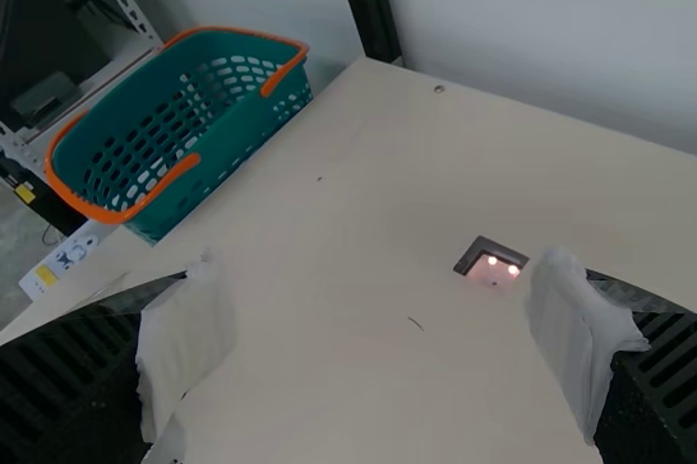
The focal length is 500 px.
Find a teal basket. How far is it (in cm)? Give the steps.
Location: (243, 157)
Opposite edges: (82, 212), (270, 37)
Size in the image = √((270 − 82)² + (212 − 37)²) = 257 px
Actual size ≈ 38.4 cm
Depth = focal length × actual size / size in the image = 500 × 38.4 / 257 = 74.7 cm
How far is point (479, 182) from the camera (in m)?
0.58
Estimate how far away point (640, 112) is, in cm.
58.4
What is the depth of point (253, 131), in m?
0.69
